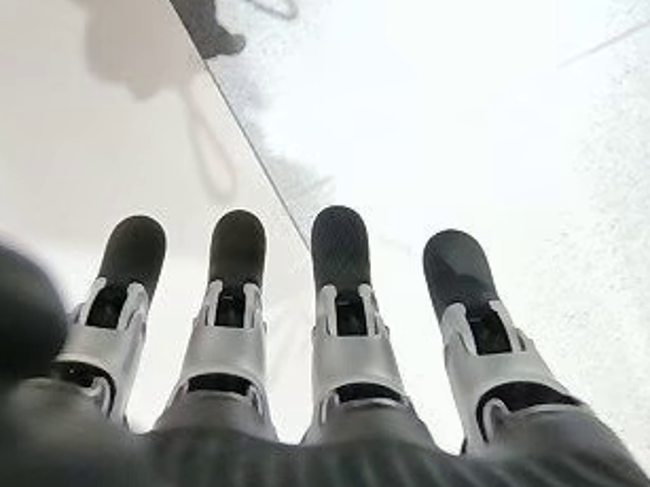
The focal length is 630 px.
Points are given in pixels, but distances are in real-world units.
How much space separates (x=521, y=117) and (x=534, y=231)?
0.113 meters

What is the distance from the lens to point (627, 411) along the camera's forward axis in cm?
70.7

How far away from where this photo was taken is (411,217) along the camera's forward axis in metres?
0.642

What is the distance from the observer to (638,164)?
61.8cm

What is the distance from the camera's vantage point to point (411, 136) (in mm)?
613

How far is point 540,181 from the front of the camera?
0.626 metres

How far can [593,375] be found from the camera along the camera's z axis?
0.695 meters

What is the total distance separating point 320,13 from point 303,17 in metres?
0.016

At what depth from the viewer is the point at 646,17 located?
573 millimetres

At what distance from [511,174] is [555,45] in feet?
0.387

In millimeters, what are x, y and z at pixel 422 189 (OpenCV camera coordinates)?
(92, -53, 632)

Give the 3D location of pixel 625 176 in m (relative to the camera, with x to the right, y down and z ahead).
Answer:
(0.271, -0.061, 0.622)

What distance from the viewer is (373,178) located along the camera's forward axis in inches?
24.77

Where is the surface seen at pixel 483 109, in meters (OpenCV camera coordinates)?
(0.142, -0.123, 0.603)

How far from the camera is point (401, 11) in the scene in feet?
1.878

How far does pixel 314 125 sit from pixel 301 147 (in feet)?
0.079
